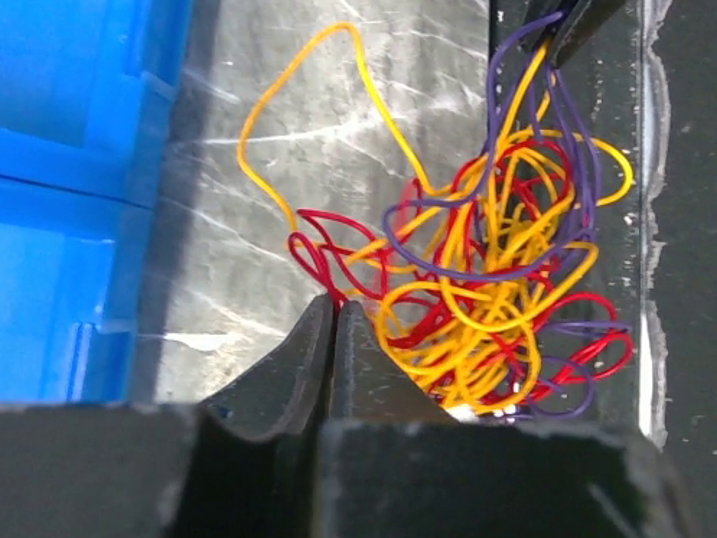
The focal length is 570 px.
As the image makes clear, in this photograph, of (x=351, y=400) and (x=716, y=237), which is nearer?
(x=351, y=400)

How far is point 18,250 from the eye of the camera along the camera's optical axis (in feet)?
0.74

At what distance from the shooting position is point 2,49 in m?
0.22

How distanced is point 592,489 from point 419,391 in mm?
57

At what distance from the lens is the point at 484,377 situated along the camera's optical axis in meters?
0.17

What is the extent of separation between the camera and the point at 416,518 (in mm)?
31

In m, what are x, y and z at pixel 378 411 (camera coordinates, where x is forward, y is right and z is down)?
(0.080, 0.003, 0.020)

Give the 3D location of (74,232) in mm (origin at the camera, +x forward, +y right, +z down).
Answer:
(164, -83, -11)

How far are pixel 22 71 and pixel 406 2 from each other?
15.9 centimetres

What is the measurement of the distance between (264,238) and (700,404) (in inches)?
7.54

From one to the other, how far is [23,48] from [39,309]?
0.11m

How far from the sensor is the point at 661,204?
0.23 m

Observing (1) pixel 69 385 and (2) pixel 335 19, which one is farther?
(2) pixel 335 19

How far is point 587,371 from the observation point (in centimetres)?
23.2

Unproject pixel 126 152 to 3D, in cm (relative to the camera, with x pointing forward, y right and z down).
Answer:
(17.2, -7.1, -3.6)

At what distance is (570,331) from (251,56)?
0.17 m

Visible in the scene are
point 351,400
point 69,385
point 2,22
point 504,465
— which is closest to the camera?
point 504,465

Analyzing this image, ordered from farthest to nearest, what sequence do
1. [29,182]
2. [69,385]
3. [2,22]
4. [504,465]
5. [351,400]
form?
[2,22], [69,385], [29,182], [351,400], [504,465]

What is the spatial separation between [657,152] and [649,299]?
61 mm

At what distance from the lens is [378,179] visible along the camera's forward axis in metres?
0.23

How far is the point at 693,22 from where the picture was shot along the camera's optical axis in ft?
0.75

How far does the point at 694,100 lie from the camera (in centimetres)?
23.0
